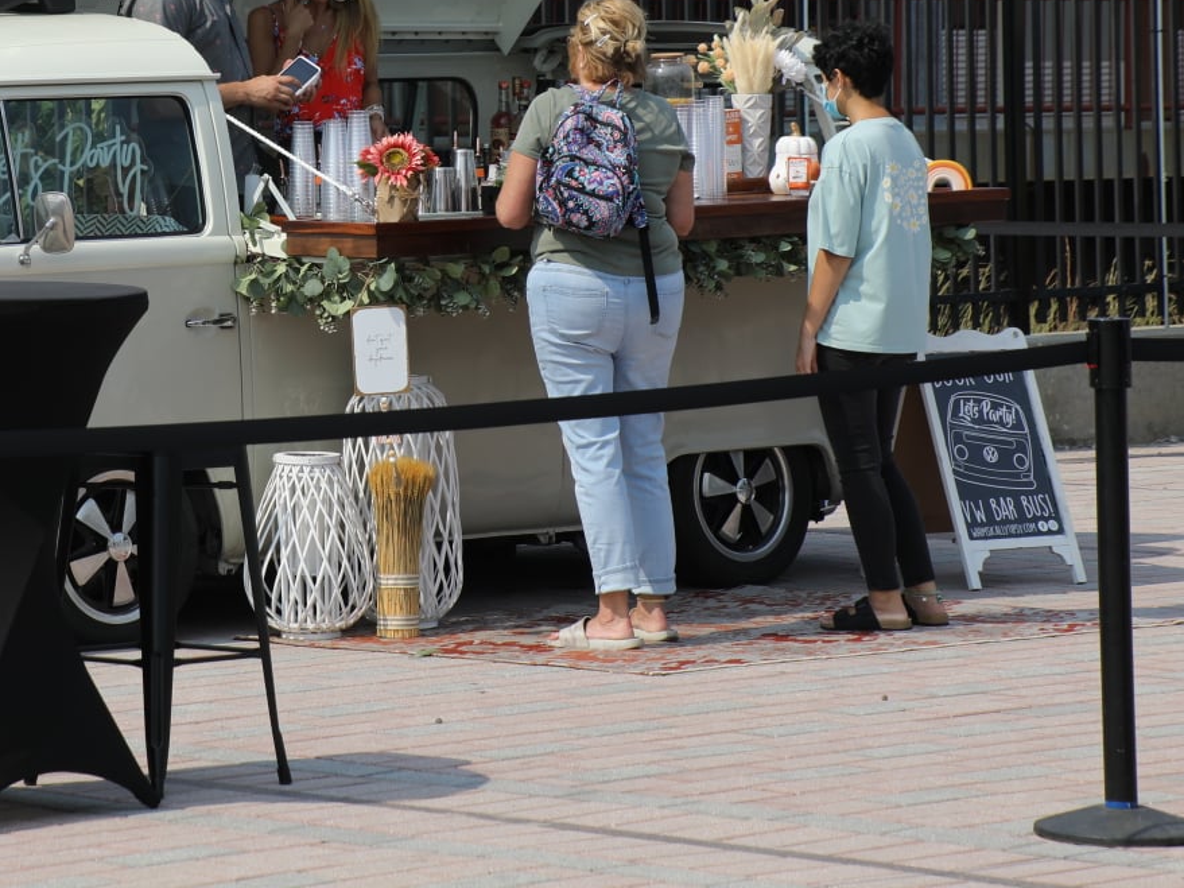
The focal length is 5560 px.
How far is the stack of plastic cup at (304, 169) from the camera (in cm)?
1814.1
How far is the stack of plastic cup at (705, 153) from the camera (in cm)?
1945.3
